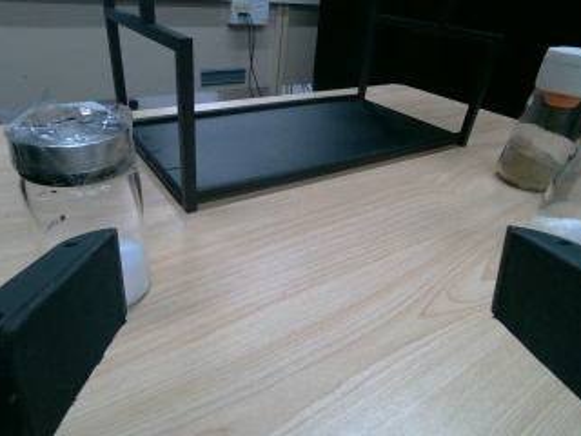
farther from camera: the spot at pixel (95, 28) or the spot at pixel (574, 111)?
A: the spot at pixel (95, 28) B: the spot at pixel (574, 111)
A
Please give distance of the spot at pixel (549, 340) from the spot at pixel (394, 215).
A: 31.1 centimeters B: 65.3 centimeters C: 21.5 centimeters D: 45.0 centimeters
A
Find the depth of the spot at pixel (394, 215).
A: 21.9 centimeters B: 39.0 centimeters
B
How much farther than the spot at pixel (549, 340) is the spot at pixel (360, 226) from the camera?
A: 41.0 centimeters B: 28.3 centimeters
B
